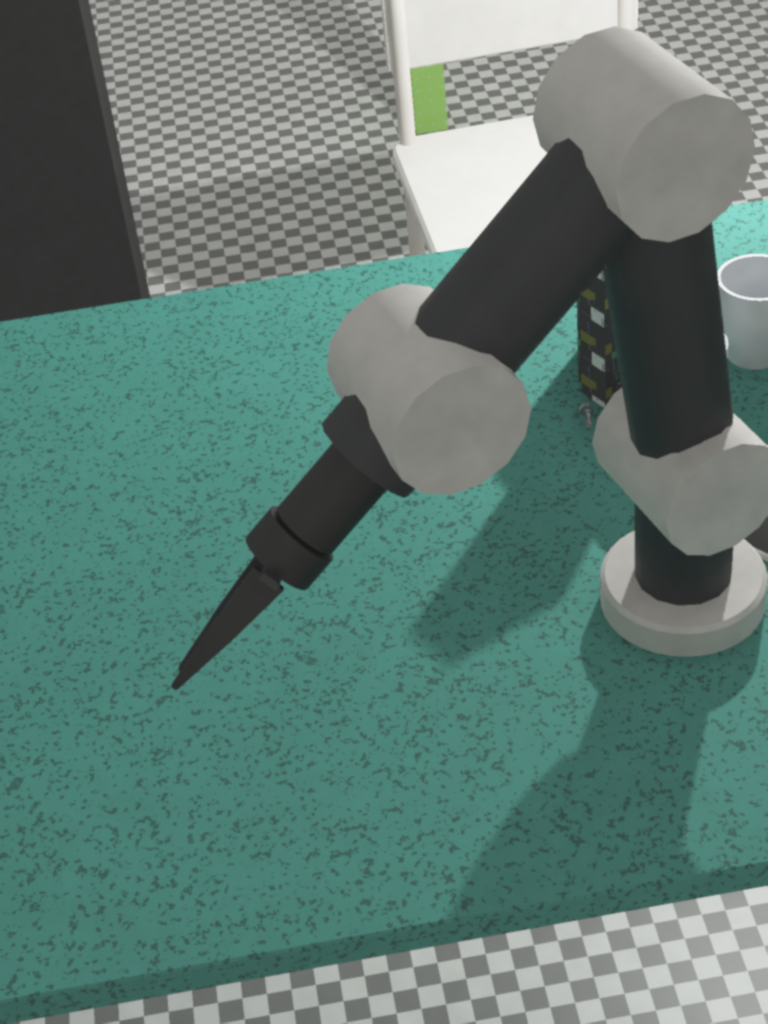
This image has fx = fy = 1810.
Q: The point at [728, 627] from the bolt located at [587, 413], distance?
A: It comes to 34 centimeters.
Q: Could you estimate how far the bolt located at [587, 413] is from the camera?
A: Estimated at 178 centimeters.
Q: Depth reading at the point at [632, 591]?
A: It's roughly 155 centimeters from the lens.
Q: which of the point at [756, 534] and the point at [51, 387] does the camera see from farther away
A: the point at [51, 387]
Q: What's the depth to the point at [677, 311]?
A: 133 centimeters or so.
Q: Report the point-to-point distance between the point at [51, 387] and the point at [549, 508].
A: My estimate is 56 centimeters.
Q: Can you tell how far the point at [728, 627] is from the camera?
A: It's 152 centimeters away.
